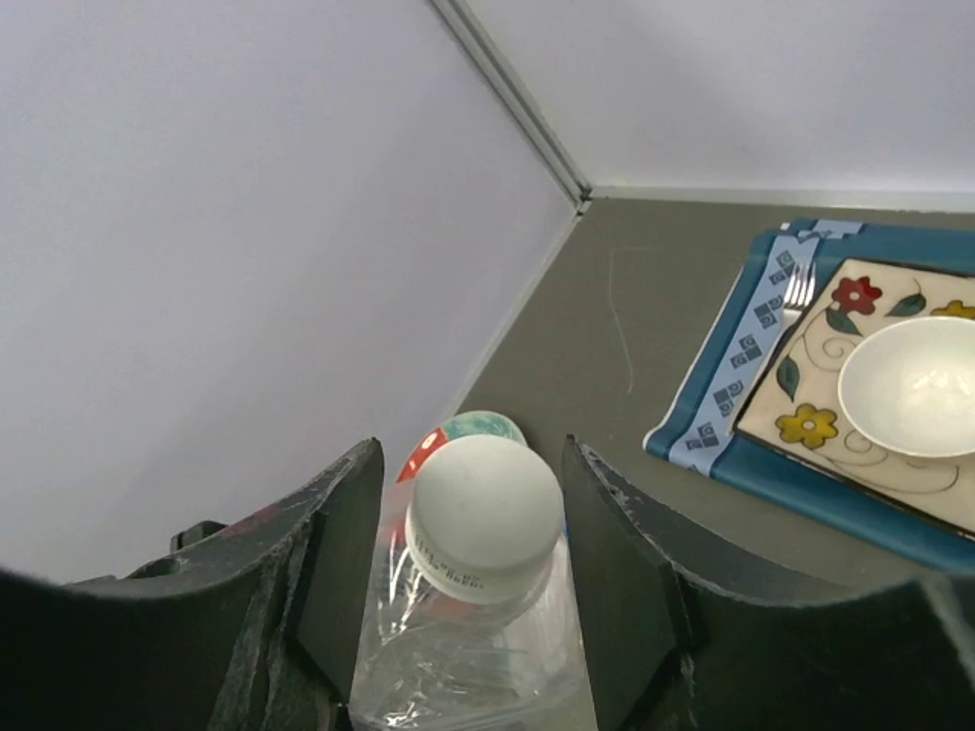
Q: How much is the width of the white cap?
A: about 37 mm
Q: How far away from the viewer does the white cap sit?
A: about 148 mm
